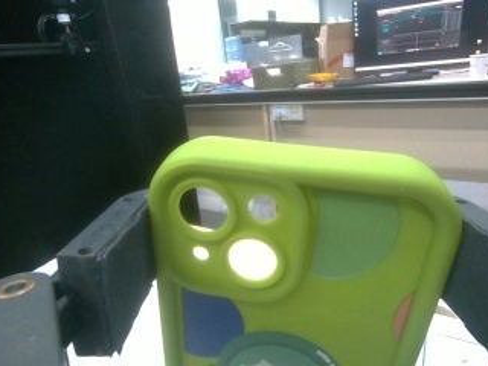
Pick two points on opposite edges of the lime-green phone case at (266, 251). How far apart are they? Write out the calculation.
Real size ≈ 6.7 cm
Edges: (156, 251), (455, 251)
Apparent size = 455 - 156 = 299 px
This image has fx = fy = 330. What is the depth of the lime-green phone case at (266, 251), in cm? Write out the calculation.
Depth = focal length * real size / apparent size = 330 * 6.7 / 299 = 7.4 cm
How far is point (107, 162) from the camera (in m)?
1.461
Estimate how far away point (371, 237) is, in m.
0.070
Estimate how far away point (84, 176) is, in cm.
135.1
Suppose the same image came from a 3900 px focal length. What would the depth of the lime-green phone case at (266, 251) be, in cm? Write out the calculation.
Depth = focal length * real size / apparent size = 3900 * 6.7 / 299 = 87.4 cm
